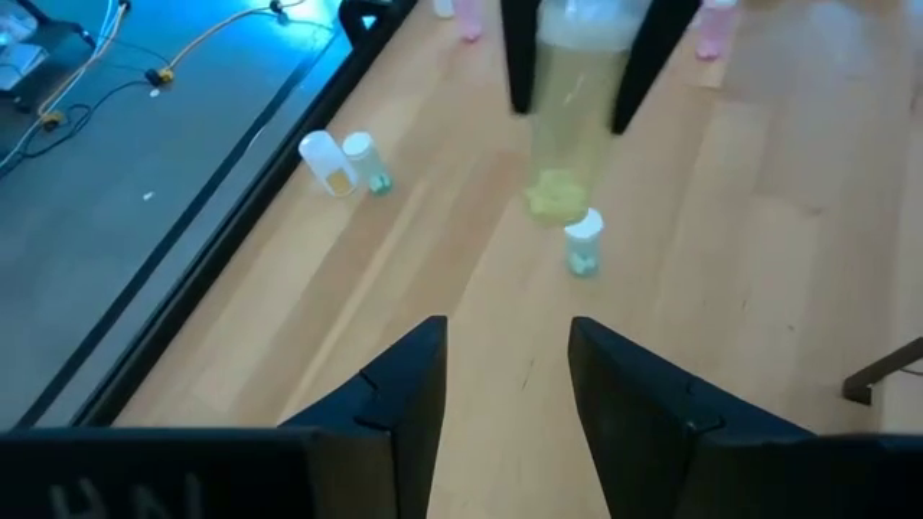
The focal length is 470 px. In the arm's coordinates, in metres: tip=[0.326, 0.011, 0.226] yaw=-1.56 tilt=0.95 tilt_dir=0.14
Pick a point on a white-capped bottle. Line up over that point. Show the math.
White-capped bottle: at (322, 153)
Spot straight below the gripper: (545, 491)
Offset right in the picture ≈ -0.175 m
Offset up in the picture ≈ 0.275 m
Picture right, in the arm's axes = (cos(yaw), sin(yaw)) = (cos(-1.56), sin(-1.56)) = (0.011, -1.000)
Picture up, in the arm's axes = (-sin(yaw), cos(yaw)) = (1.000, 0.011)
Move = offset right · picture right + offset up · picture up = -0.175 · (0.011, -1.000) + 0.275 · (1.000, 0.011) = (0.273, 0.178) m
New position = tip + move = (0.326, 0.011) + (0.273, 0.178) = (0.599, 0.189) m
Length of the move = √(0.273² + 0.178²) = 0.326 m
Lined up before moving (within 0.02 m)? 0.326 ≥ 0.02, so no
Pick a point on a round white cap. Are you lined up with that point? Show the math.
Round white cap: at (356, 144)
Spot straight below the gripper: (545, 491)
Offset right in the picture ≈ -0.138 m
Offset up in the picture ≈ 0.271 m
Picture right, in the arm's axes = (cos(yaw), sin(yaw)) = (cos(-1.56), sin(-1.56)) = (0.011, -1.000)
Picture up, in the arm's axes = (-sin(yaw), cos(yaw)) = (1.000, 0.011)
Move = offset right · picture right + offset up · picture up = -0.138 · (0.011, -1.000) + 0.271 · (1.000, 0.011) = (0.269, 0.141) m
New position = tip + move = (0.326, 0.011) + (0.269, 0.141) = (0.595, 0.152) m
Length of the move = √(0.269² + 0.141²) = 0.304 m
Lined up (within 0.02 m)? 0.304 ≥ 0.02, so no
